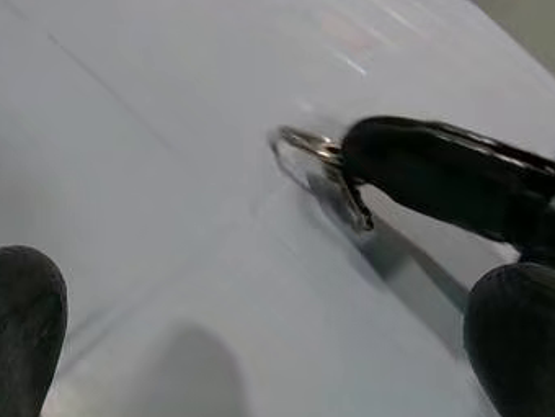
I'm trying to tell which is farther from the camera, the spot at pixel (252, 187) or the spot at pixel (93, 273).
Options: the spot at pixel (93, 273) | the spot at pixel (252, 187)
the spot at pixel (252, 187)
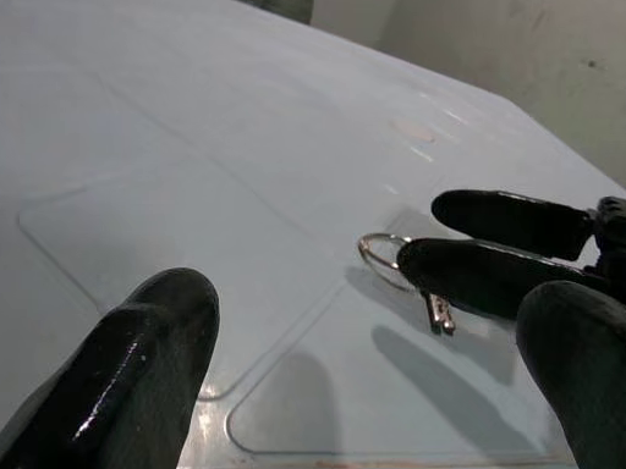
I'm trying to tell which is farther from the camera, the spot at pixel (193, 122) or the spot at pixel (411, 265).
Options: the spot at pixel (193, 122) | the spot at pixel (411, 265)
the spot at pixel (193, 122)
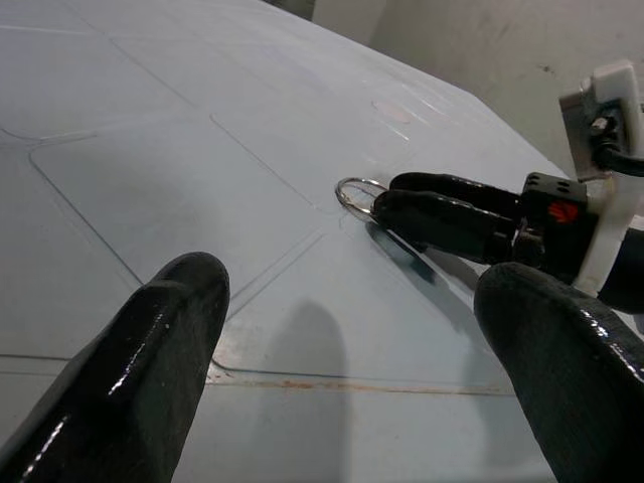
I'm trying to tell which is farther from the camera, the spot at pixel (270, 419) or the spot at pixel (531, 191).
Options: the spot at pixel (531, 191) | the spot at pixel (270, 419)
the spot at pixel (531, 191)
